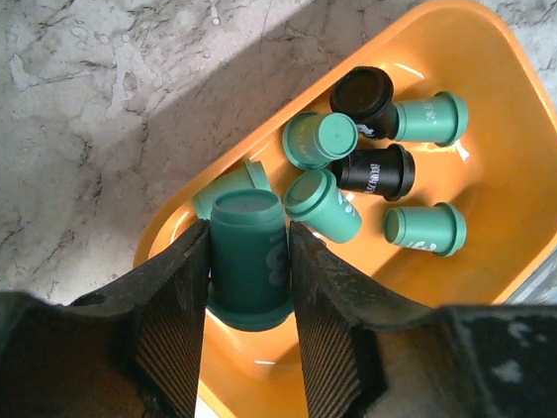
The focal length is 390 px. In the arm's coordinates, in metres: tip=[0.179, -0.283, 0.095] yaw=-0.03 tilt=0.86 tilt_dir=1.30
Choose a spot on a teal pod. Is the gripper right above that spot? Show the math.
Teal pod: pixel (248, 291)
Where the gripper would land: (237, 228)
Error right in the picture ≈ -0.001 m
Error up in the picture ≈ -0.018 m
Picture right, in the arm's axes = (cos(yaw), sin(yaw)) = (cos(-0.03), sin(-0.03)) = (1.000, -0.030)
Picture up, in the arm's axes = (-sin(yaw), cos(yaw)) = (0.030, 1.000)
Move = error right × picture right + error up × picture up = -0.001 × (1.000, -0.030) + (-0.018) × (0.030, 1.000) = (-0.002, -0.018) m
Goal = tip + move = (0.179, -0.283) + (-0.002, -0.018) = (0.177, -0.301) m
Length of the move = √((-0.002)² + (-0.018)²) = 0.018 m
Lined up (within 0.02 m)? 0.018 < 0.02, so yes
